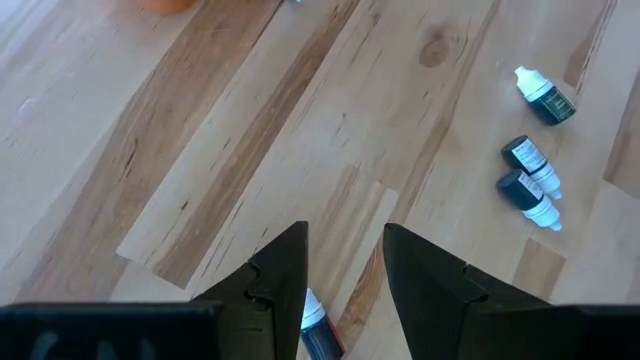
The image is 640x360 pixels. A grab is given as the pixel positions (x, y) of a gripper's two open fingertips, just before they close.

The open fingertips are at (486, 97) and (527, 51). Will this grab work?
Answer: No

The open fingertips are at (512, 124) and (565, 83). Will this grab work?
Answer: Yes

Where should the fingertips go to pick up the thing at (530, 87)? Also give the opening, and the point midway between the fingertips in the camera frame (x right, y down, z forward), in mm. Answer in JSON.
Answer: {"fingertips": [[517, 127], [556, 79]], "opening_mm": 56, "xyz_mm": [160, -60, 239]}

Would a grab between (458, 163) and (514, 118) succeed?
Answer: No

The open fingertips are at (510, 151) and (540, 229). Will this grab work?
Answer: No

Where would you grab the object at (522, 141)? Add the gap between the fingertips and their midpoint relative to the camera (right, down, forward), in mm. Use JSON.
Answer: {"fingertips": [[476, 211], [562, 160]], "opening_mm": 82, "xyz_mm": [139, 1, 224]}

